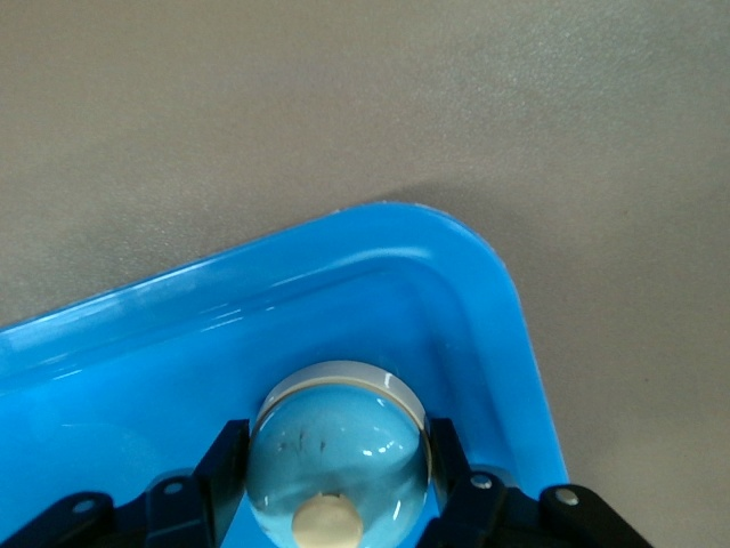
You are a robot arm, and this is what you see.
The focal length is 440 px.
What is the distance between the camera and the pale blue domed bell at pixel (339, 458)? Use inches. Depth: 4.9 in.
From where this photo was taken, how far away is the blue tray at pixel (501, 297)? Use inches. Somewhere near 4.5 in.
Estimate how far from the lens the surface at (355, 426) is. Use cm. Approximately 12.8 cm.
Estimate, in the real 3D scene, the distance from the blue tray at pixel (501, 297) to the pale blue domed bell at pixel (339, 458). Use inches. My estimate is 2.5 in.
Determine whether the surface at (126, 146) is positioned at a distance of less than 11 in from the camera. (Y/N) Y.
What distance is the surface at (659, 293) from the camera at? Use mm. Roughly 146 mm from the viewpoint.
